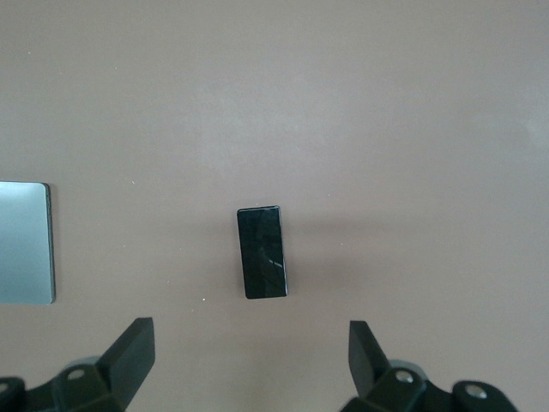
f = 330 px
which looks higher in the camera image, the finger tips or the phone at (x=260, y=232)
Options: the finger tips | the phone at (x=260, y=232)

the phone at (x=260, y=232)

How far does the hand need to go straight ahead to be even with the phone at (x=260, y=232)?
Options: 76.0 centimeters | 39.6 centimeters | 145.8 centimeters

39.6 centimeters

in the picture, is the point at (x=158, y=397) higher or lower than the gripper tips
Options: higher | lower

lower

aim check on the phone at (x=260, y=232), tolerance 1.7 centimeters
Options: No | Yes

No

